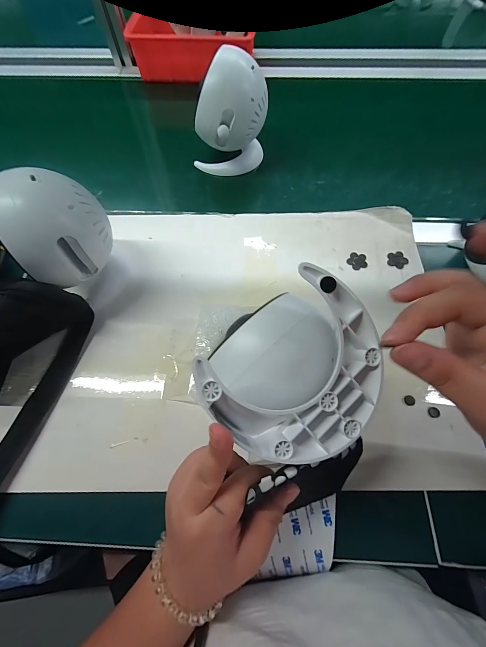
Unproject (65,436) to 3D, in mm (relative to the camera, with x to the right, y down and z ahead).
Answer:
(-177, 113, 270)

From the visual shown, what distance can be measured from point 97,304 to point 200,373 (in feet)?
0.767

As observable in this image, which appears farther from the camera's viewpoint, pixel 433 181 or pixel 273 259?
pixel 433 181

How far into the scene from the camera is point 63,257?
0.260 meters

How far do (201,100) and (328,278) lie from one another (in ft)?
1.128

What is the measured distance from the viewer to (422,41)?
0.807m

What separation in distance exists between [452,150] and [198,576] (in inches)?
27.88

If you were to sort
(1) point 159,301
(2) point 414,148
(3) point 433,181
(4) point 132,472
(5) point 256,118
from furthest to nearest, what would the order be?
(2) point 414,148 → (3) point 433,181 → (5) point 256,118 → (1) point 159,301 → (4) point 132,472

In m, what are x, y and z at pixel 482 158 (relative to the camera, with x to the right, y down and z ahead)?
(0.415, -0.287, 0.468)

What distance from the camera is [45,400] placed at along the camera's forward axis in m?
0.284

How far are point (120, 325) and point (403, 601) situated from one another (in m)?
0.352

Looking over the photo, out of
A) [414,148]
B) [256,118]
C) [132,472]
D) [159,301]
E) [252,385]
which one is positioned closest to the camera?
[252,385]

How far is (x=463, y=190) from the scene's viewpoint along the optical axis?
42.3 cm

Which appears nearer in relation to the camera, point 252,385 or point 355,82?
point 252,385

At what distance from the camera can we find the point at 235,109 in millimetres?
358

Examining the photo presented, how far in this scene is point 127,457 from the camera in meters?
0.263

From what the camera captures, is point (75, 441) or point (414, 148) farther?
point (414, 148)

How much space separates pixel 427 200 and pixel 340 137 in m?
0.284

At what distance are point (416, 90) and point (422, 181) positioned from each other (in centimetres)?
21.0

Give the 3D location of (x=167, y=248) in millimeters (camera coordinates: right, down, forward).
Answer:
(-105, -104, 373)

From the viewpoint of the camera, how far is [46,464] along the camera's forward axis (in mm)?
261

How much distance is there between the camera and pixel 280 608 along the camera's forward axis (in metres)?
0.205

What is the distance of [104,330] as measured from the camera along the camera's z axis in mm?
318
